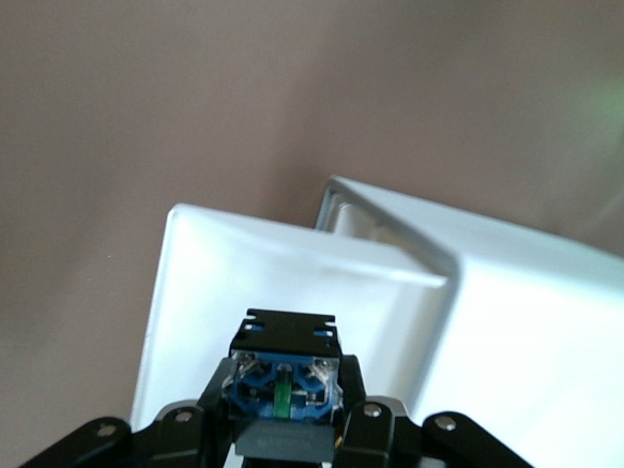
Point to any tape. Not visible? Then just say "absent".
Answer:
absent
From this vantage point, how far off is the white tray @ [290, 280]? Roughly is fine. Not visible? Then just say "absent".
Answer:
0.25 metres.
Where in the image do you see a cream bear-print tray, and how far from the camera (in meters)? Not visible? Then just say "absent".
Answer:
absent
